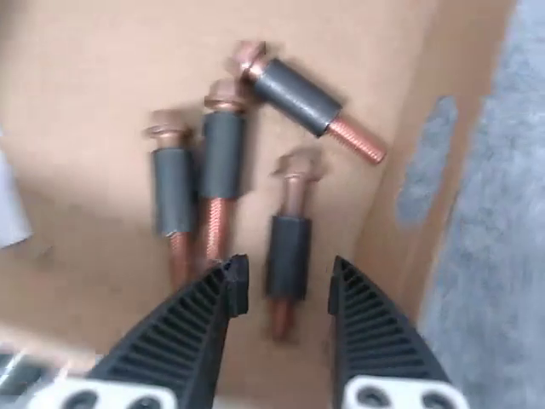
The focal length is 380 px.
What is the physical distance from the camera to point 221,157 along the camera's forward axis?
6.16 inches

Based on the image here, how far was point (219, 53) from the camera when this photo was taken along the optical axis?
174 millimetres

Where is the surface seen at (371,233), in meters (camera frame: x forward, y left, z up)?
(0.162, -0.038, -0.012)

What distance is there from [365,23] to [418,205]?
87 millimetres

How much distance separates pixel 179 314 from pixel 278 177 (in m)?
0.090

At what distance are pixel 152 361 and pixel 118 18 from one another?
0.154 meters

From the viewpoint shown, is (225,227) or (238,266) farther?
(225,227)

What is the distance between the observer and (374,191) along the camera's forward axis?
174mm

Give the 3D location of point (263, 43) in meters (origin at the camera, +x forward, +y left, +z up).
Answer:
(0.165, 0.007, 0.069)

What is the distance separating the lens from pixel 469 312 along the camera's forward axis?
17.6 centimetres

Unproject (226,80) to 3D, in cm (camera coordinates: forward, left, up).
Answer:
(16.1, 2.2, 5.2)

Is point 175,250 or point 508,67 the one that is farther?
point 508,67

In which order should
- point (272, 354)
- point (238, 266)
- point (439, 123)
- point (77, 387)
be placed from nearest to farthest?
point (77, 387)
point (238, 266)
point (272, 354)
point (439, 123)

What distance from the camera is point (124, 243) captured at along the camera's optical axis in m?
0.168

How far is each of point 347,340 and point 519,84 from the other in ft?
0.529

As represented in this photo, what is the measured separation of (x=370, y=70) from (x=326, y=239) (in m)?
0.080

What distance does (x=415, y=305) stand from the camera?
0.372 ft

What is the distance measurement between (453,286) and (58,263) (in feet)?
0.573

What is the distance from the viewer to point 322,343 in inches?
6.67

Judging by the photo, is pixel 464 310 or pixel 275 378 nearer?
pixel 275 378

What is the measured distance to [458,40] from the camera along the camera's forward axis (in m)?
0.142

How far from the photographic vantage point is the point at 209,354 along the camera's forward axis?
0.300 feet

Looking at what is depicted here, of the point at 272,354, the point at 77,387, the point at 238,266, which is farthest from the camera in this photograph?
the point at 272,354
